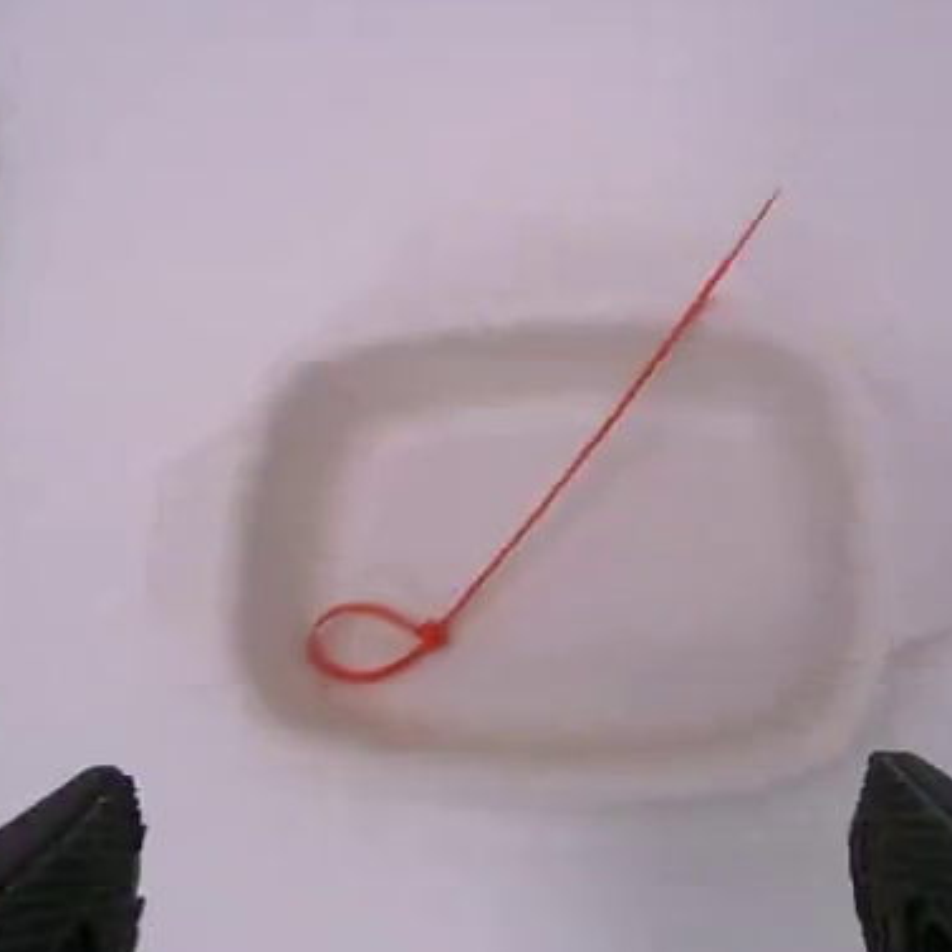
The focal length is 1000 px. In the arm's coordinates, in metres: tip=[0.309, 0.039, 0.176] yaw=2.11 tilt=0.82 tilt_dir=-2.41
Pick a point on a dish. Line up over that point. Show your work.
Dish: pixel (566, 753)
Spot straight below the gripper: (652, 811)
Gap right in the picture ≈ -0.023 m
Gap up in the picture ≈ 0.016 m
Picture right, in the arm's axes = (cos(yaw), sin(yaw)) = (cos(2.11), sin(2.11)) = (-0.513, 0.858)
Picture up, in the arm's axes = (-sin(yaw), cos(yaw)) = (-0.858, -0.513)
Move = gap right × picture right + gap up × picture up = -0.023 × (-0.513, 0.858) + 0.016 × (-0.858, -0.513) = (-0.002, -0.028) m
Target = tip + move = (0.309, 0.039) + (-0.002, -0.028) = (0.307, 0.011) m
Length of the move = √((-0.002)² + (-0.028)²) = 0.028 m
Lined up to begin with (within 0.02 m)? 0.028 ≥ 0.02, so no
